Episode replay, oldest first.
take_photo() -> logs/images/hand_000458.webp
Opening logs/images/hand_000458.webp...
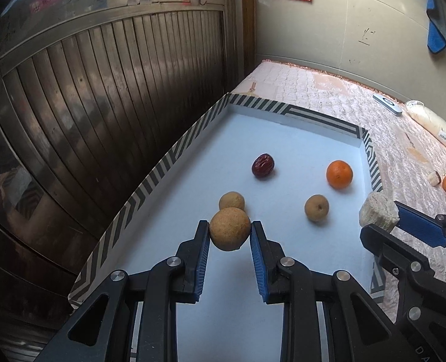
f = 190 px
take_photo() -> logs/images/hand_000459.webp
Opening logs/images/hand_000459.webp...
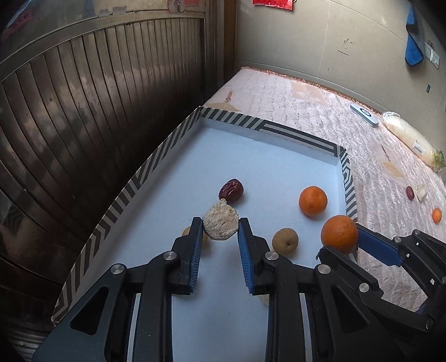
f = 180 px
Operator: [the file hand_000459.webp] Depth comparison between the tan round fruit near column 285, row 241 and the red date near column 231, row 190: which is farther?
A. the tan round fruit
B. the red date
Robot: B.
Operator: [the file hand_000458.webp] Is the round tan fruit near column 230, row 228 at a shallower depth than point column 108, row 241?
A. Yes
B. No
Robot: A.
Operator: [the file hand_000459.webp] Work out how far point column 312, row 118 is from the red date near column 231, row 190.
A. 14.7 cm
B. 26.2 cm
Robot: B.
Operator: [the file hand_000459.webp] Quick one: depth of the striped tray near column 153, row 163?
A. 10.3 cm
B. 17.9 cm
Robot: B.
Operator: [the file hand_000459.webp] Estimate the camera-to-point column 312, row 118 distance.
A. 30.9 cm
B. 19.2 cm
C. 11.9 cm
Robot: A.
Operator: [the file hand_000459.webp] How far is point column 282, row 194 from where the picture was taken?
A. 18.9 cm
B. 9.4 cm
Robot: A.
